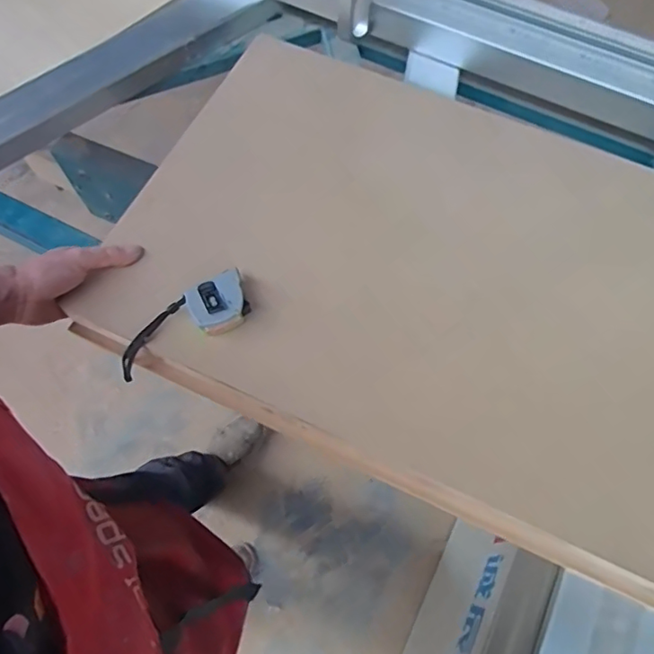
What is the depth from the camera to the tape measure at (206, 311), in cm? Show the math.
Opposite edges: (121, 359), (245, 294)
Actual span across the view ≈ 14.9 cm
Span in pixels = sqrt((245 - 121)^2 + (359 - 294)^2) = 140 px
Focal length ≈ 540 px
Distance from the camera = focal length * actual span / span in pixels = 540 * 14.9 / 140 = 57.5 cm
